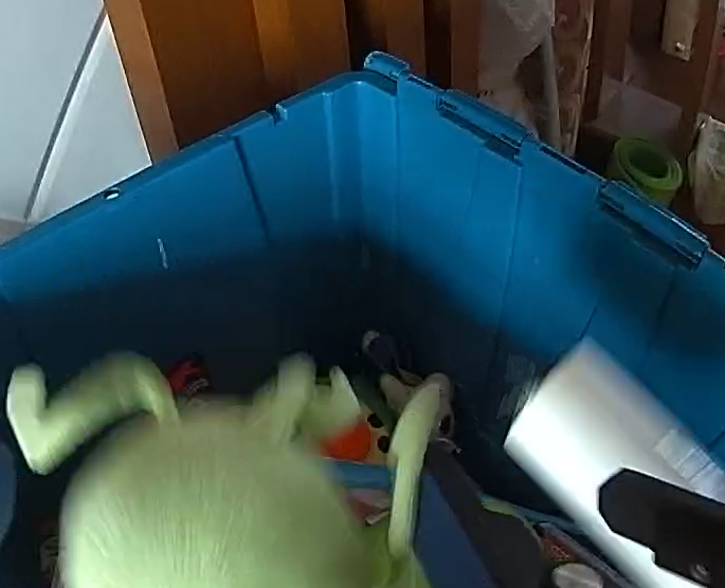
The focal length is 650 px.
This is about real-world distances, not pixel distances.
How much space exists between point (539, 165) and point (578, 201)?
0.03 m

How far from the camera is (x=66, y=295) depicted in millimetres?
349

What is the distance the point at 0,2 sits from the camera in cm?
45.0

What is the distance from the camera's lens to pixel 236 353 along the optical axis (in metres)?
0.46

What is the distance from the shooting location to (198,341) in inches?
16.87

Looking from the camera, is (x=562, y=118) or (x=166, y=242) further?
(x=562, y=118)

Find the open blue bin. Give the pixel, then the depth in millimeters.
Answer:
[415, 91], 391 millimeters

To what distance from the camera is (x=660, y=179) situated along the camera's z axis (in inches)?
45.32

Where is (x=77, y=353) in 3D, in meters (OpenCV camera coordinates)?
(-0.172, 0.038, 0.369)

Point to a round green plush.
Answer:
(213, 580)

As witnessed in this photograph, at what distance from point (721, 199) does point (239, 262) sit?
1.13 m

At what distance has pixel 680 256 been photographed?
0.29 m

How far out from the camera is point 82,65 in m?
0.55

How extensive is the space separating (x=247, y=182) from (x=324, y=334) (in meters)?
0.16

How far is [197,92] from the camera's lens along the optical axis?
0.54m

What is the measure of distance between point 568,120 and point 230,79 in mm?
742

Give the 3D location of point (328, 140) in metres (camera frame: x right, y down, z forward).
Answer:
(-0.021, -0.103, 0.429)

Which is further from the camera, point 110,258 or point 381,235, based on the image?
point 381,235

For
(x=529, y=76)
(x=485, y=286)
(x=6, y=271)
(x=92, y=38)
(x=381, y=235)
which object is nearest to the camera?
(x=6, y=271)
